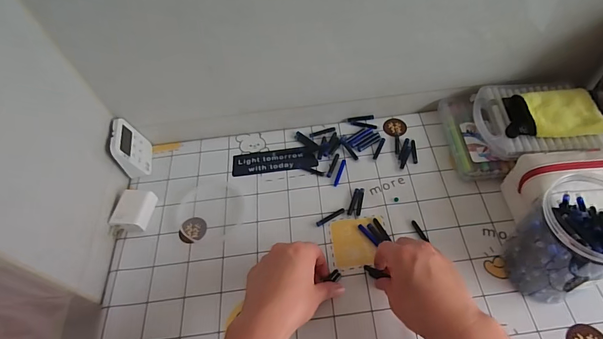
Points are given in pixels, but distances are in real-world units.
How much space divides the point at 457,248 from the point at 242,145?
0.385 meters

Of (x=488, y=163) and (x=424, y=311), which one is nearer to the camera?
(x=424, y=311)

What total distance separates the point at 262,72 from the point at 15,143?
0.322m

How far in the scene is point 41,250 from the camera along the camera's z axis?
0.445 metres

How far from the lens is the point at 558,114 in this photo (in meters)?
0.511

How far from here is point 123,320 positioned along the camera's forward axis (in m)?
0.484

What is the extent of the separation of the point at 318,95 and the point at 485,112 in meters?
0.278

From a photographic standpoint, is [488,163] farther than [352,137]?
No

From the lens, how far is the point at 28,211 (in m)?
0.437

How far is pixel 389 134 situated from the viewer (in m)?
0.609

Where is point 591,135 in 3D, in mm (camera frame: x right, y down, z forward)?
(440, -52, 507)

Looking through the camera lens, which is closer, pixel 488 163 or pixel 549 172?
pixel 549 172

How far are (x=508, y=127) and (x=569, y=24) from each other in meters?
0.179

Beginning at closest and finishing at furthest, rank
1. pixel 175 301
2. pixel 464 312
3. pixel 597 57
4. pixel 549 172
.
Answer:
pixel 464 312 < pixel 549 172 < pixel 175 301 < pixel 597 57

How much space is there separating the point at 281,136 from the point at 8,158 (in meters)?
0.361

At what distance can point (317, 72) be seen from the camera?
1.895ft

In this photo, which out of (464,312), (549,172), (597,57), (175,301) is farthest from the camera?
(597,57)

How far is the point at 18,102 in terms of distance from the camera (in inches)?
16.94

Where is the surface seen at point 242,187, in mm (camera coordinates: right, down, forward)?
(-93, 29, 585)

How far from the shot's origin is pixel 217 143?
0.645 meters

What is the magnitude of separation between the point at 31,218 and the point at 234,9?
359 millimetres

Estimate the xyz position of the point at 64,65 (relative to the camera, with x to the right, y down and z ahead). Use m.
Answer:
(-0.313, -0.140, 0.507)

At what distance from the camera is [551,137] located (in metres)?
0.510
